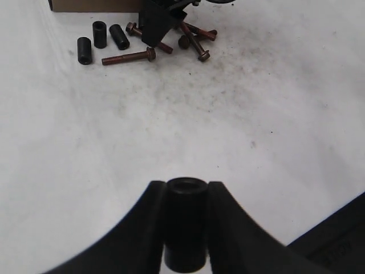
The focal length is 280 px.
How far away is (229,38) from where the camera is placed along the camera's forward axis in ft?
1.51

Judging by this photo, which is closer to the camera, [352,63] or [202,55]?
[202,55]

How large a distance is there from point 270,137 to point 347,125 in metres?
0.13

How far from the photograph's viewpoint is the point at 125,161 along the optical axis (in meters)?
0.32

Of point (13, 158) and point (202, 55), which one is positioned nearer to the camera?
point (13, 158)

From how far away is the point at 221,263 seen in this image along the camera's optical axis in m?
0.08

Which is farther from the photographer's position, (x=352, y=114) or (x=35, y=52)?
(x=352, y=114)

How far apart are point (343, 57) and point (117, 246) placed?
0.55 m

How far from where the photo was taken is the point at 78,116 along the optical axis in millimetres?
335

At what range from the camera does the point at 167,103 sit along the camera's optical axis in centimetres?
37.3

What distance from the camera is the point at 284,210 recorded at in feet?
1.11

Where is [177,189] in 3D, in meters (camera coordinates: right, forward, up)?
(-0.002, 0.107, -0.025)

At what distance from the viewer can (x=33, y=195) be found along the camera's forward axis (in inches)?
11.17

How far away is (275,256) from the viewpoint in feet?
0.22

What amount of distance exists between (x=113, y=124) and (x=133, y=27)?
0.15 meters

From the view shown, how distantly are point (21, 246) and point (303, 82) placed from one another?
428 mm

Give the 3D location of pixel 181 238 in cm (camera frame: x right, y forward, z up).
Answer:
(-0.1, 10.7, -4.3)
